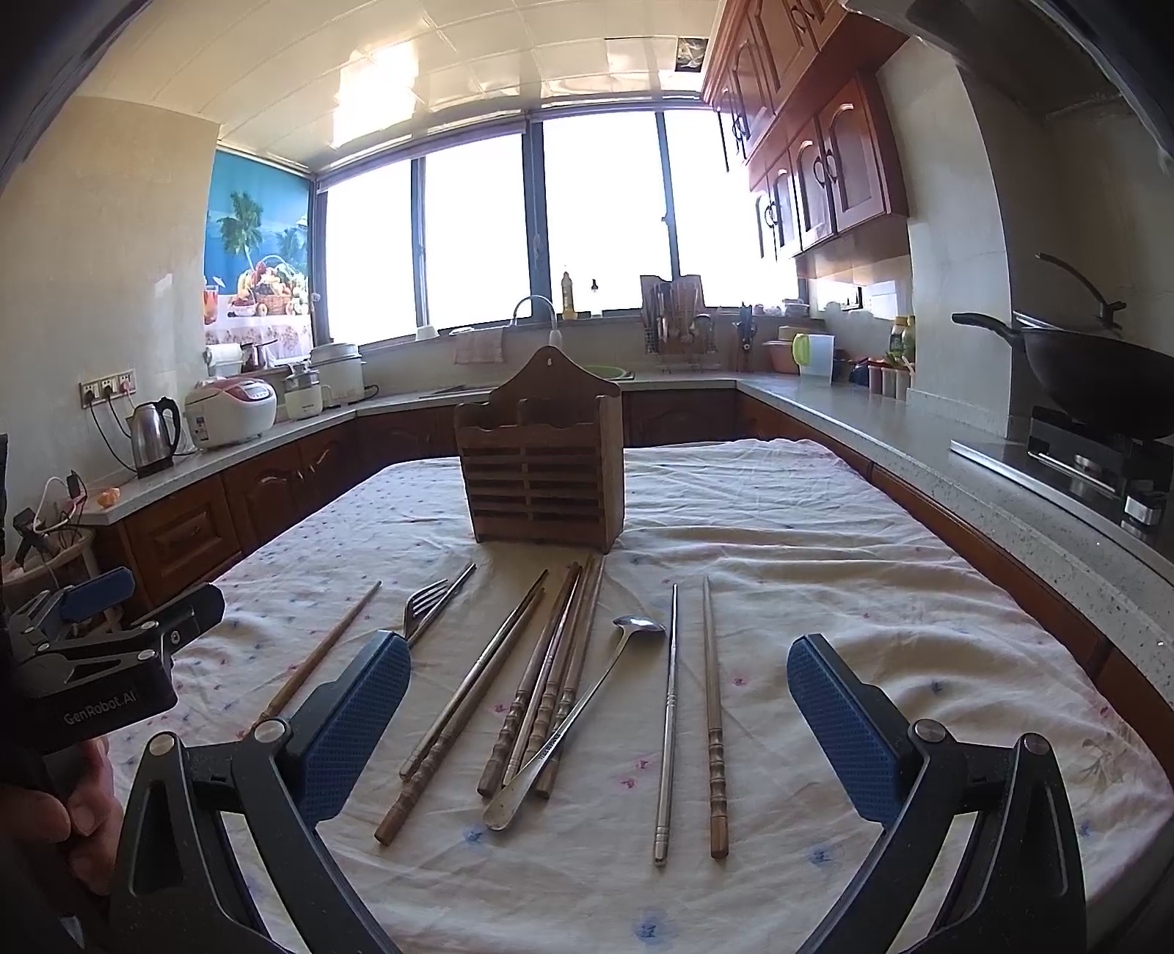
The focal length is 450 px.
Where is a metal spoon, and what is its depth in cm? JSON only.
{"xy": [499, 813], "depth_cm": 15.8}
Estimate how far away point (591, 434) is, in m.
0.37
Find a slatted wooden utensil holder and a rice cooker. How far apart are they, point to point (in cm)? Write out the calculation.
Slatted wooden utensil holder: at (540, 452), depth ≈ 39.5 cm
Rice cooker: at (226, 412), depth ≈ 102.1 cm
Difference across the image ≈ 111.2 cm
Depth difference = 102.1 - 39.5 = 62.6 cm
Straight-line distance = √(difference across the image² + depth difference²) = √(111.2² + 62.6²) = 127.6 cm
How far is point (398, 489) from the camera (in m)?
0.64
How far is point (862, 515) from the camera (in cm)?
43.3
